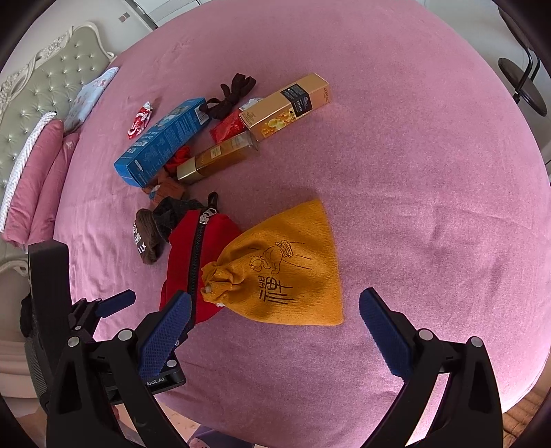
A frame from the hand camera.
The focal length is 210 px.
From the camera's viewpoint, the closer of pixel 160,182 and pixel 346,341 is pixel 346,341.
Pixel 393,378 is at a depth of 154 millimetres.
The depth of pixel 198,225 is 204 millimetres.
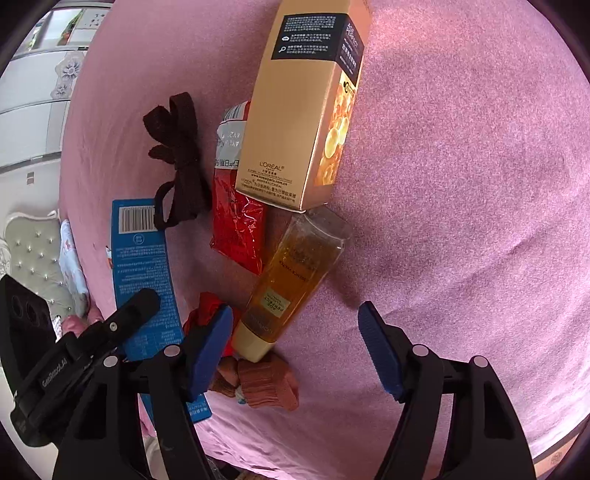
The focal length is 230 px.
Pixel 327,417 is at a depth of 175 millimetres.
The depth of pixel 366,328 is 104 millimetres.
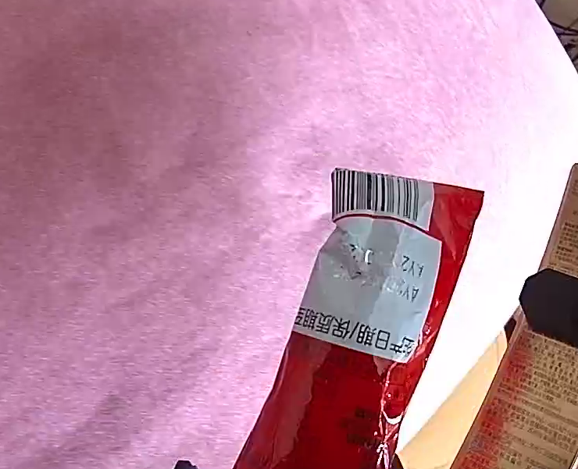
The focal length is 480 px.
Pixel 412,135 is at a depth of 274 millimetres.
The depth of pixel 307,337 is 99 millimetres.
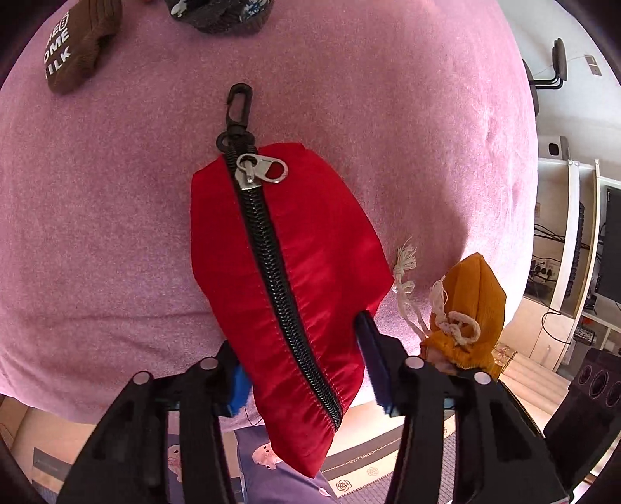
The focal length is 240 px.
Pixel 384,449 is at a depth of 526 millimetres.
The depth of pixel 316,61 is 108 millimetres.
